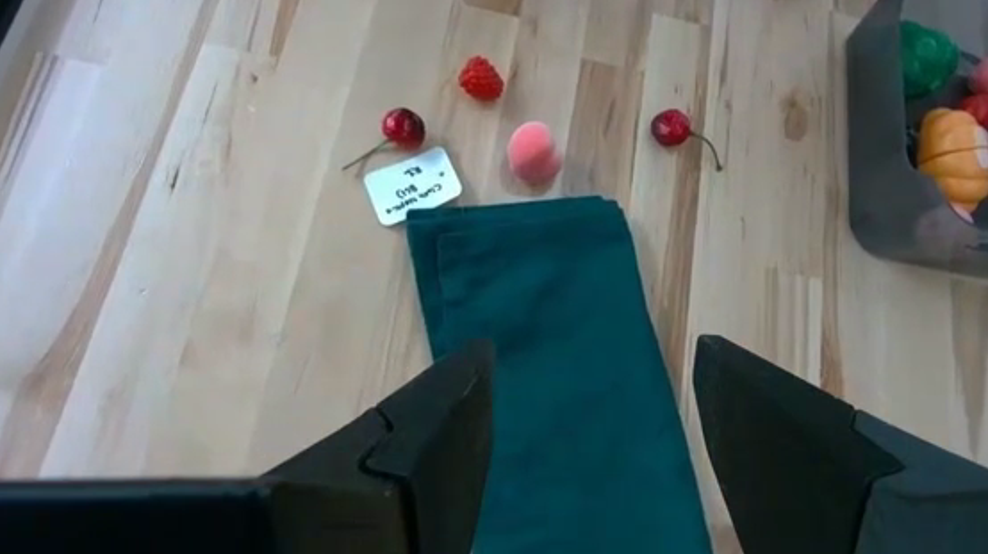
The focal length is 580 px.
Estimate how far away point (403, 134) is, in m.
0.327
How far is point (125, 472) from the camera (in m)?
0.275
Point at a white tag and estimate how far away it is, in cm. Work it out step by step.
Location: (416, 182)
Opposite edges: (371, 202), (453, 171)
Size in the image = sqrt((453 - 371)^2 + (202 - 171)^2) = 88 px
Real size ≈ 5.0 cm
Depth = focal length * real size / size in the image = 580 * 5.0 / 88 = 33.0 cm
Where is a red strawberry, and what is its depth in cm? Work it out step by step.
Location: (480, 81)
Opposite edges: (466, 65), (497, 97)
Size in the image = sqrt((497 - 466)^2 + (97 - 65)^2) = 45 px
Real size ≈ 2.6 cm
Depth = focal length * real size / size in the image = 580 * 2.6 / 45 = 33.5 cm
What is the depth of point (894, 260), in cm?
37.9
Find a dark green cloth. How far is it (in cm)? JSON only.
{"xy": [526, 277], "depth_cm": 32.4}
